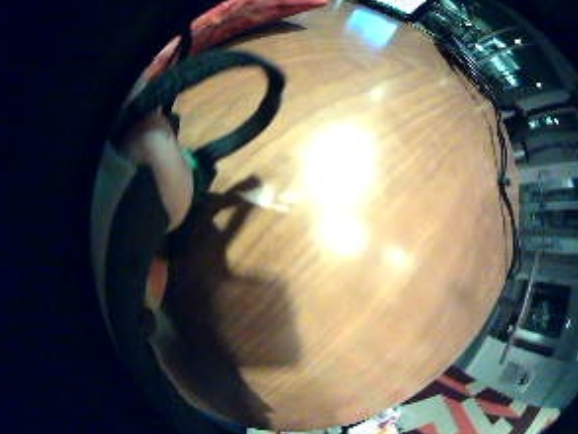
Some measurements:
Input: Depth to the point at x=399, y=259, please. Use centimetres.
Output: The point at x=399, y=259 lies at roughly 5.8 centimetres from the camera.
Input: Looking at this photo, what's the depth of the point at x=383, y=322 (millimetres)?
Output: The camera is separated from the point at x=383, y=322 by 54 millimetres.
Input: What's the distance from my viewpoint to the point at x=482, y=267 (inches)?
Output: From where the picture was taken, the point at x=482, y=267 is about 2.1 inches away.
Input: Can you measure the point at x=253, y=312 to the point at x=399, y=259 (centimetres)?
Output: A straight line from the point at x=253, y=312 to the point at x=399, y=259 would be 6.7 centimetres long.
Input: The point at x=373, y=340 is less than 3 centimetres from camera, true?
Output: No.
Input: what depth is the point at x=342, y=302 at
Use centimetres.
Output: Seen from the camera, the point at x=342, y=302 lies at a depth of 5.6 centimetres.
